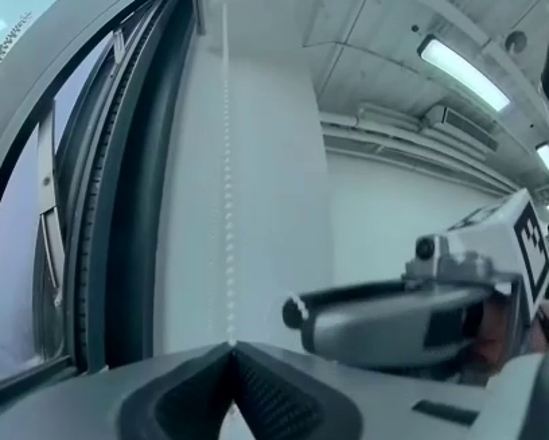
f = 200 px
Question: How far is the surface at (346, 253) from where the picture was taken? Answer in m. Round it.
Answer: 1.96 meters

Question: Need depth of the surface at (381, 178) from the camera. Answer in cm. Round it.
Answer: 230 centimeters

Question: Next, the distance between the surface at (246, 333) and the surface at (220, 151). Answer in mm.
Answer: 243 millimeters

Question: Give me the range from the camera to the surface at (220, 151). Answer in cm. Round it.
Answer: 27 centimeters

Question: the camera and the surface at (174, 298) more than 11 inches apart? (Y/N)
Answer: N

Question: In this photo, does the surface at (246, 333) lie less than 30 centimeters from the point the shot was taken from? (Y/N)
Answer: Y

